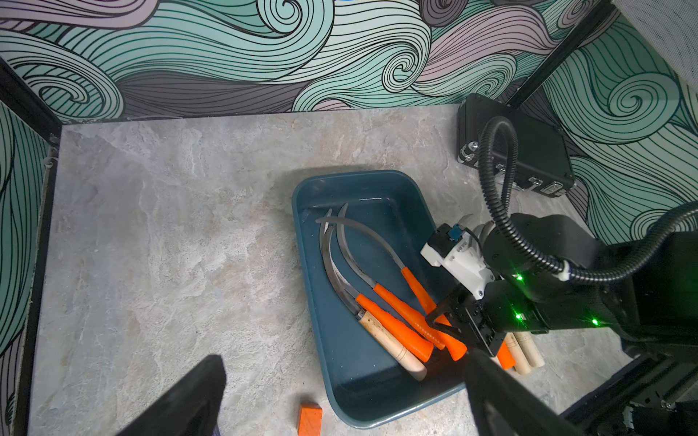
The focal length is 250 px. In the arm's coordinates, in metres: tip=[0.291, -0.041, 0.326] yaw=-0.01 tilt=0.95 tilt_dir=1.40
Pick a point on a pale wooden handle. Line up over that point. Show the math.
Pale wooden handle: at (388, 339)
Where the gripper would land: (301, 355)
Offset right in the picture ≈ 0.135 m
Offset up in the picture ≈ 0.021 m
Picture right, in the arm's axes = (cos(yaw), sin(yaw)) = (cos(-0.01), sin(-0.01)) = (1.000, -0.010)
Picture up, in the arm's axes = (-sin(yaw), cos(yaw)) = (0.010, 1.000)
Move = offset right × picture right + offset up × picture up = 0.135 × (1.000, -0.010) + 0.021 × (0.010, 1.000) = (0.135, 0.020) m
Target = tip + move = (0.291, -0.041) + (0.135, 0.020) = (0.426, -0.021) m
Distance to move = √(0.135² + 0.020²) = 0.136 m
Lined up before the move (within 0.02 m)? 0.136 ≥ 0.02, so no
